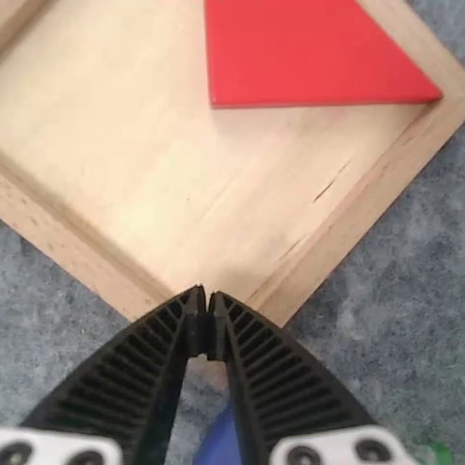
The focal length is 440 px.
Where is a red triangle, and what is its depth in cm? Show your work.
Location: (276, 52)
Edges: (207, 53), (403, 53)
Size in the image = 403 - 207 = 196 px
Real size ≈ 5.7 cm
Depth = focal length · real size / size in the image = 440 · 5.7 / 196 = 12.8 cm
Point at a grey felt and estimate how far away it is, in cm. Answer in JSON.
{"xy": [425, 322], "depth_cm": 14.9}
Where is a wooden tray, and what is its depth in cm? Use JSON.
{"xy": [68, 113], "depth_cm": 12.6}
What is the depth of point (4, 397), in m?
0.134
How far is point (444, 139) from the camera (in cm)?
13.2
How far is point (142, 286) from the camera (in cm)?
13.0
